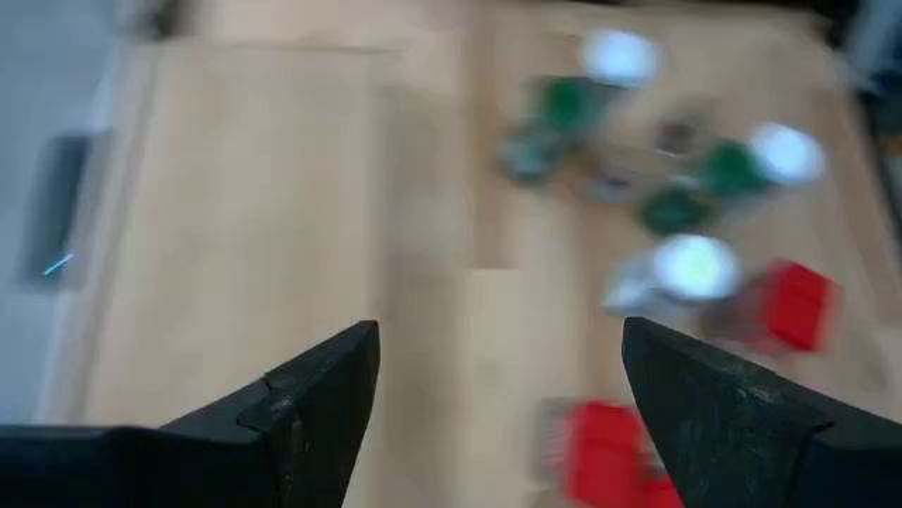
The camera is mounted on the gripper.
In the left-right direction, the green-lidded jar located at <740, 171> is displaced from the claw by 21 cm right.
Moving straight along its axis, the tool tip reaches the level of the green-lidded jar located at <740, 171> after 25 cm.
